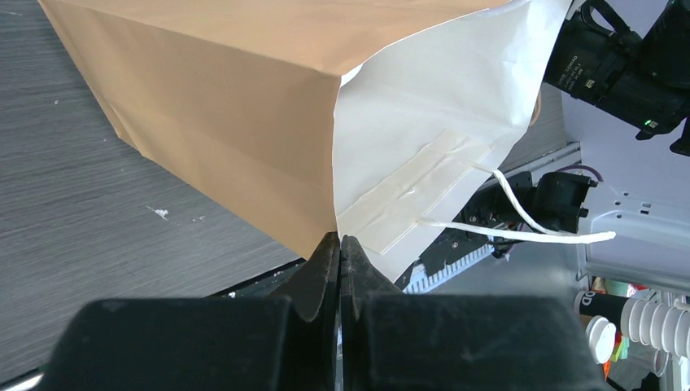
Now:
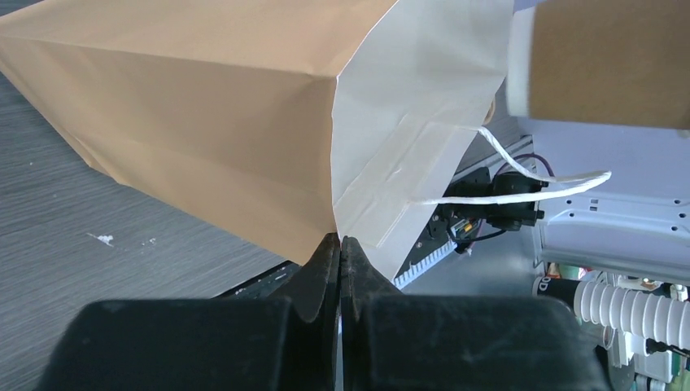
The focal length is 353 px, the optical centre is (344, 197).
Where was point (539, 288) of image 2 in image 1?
[582, 303]
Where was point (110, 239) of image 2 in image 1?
[165, 213]
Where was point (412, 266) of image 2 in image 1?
[446, 266]
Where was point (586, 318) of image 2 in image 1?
[634, 338]
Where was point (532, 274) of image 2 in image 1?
[575, 287]
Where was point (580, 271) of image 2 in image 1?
[630, 289]
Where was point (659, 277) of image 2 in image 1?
out of view
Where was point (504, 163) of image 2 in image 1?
[549, 169]
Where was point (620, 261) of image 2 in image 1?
[675, 279]
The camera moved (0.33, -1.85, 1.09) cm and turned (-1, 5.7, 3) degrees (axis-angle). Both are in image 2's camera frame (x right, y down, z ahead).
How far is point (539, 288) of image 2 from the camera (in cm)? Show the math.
Same point in image 1: (582, 303)
Lens distortion: small
Without the rotation = (582, 303) rotated by (1, -5.7, -3) degrees = (538, 279)
Disparity in y = 279 - 288 = -9 px, too small to triangulate
Depth ≈ 82.5 cm
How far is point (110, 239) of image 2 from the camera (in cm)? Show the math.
Same point in image 1: (165, 213)
Lens distortion: small
Without the rotation = (165, 213) rotated by (1, -5.7, -3) degrees = (120, 218)
Disparity in y = 218 - 239 = -21 px
Pixels from centre = 218 - 197 = 21 px
Depth = (focal length · move down - pixels from centre · move ahead) / disparity = (353 · (-1.85) - 21 · 1.09) / (-21) = (-653.05 - 22.89) / (-21) = -675.94 / (-21) = 32.2 cm
